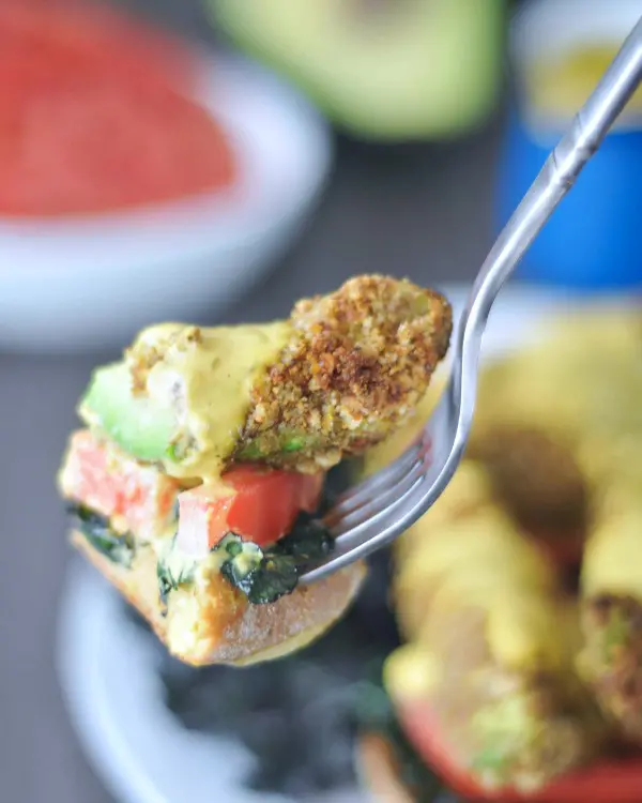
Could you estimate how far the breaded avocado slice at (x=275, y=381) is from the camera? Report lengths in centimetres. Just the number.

27.7

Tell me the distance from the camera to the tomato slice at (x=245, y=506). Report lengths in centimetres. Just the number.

28.2

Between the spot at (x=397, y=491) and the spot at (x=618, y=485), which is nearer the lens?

spot at (x=397, y=491)

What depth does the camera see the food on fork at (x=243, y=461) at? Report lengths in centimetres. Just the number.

28.5

